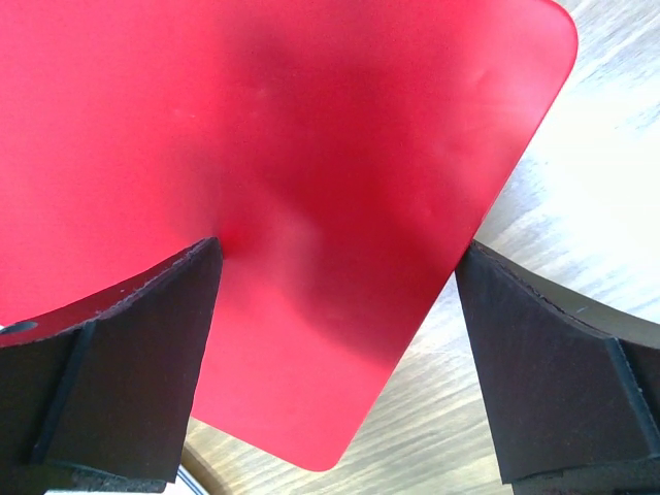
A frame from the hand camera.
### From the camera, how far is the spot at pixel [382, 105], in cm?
around 12 cm

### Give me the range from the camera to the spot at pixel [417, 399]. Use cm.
around 22 cm

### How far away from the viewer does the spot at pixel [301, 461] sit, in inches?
around 8 in

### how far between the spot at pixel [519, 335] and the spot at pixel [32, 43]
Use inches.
around 7 in

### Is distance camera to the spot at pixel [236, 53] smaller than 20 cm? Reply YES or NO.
YES

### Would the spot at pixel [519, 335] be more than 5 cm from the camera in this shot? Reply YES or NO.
YES

